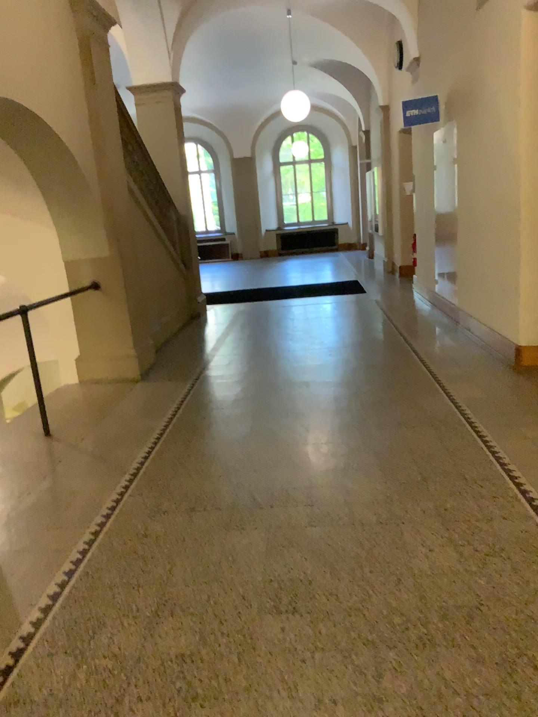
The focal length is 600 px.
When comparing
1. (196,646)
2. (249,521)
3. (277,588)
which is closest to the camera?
(196,646)

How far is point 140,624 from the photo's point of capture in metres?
2.21

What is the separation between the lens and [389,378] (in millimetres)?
4867

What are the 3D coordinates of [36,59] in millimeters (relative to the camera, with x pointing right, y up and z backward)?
(-1612, 2034, -4168)

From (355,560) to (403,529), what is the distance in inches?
12.6

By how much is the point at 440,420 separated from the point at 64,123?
362 cm

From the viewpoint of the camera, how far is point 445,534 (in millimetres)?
2611

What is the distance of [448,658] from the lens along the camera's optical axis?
192cm

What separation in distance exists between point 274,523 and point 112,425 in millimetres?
1979

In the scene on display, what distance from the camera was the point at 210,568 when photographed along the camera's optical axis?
2.53 meters

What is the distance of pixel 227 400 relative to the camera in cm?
473

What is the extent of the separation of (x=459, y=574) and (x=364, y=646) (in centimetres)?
55

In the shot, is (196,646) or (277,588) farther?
(277,588)

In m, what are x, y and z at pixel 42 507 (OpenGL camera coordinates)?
(-1.22, -0.84, -3.22)

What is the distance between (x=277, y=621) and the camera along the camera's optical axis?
7.11ft

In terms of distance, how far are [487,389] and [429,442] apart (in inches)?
40.9

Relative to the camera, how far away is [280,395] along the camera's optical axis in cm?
474

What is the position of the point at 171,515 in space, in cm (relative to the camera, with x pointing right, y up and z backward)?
(-49, -83, -300)

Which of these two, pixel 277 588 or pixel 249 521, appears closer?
pixel 277 588

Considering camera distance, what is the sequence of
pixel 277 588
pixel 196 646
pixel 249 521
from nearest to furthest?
pixel 196 646
pixel 277 588
pixel 249 521

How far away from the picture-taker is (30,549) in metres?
2.80

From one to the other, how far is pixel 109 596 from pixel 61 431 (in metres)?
2.22
